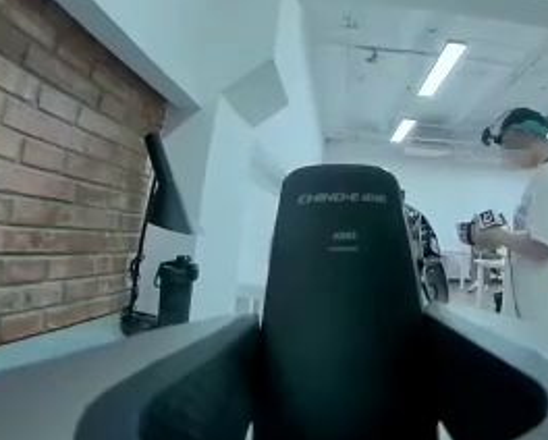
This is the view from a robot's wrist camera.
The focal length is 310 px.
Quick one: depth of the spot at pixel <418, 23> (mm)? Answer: About 2423 mm.
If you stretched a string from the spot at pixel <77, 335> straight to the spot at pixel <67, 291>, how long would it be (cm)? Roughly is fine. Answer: About 10 cm.
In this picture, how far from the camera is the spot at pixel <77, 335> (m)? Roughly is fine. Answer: About 0.69 m.
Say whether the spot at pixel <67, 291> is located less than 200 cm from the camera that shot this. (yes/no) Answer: Yes.
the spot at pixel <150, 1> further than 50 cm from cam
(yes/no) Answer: Yes.
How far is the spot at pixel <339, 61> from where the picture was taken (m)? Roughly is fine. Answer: About 3.32 m.
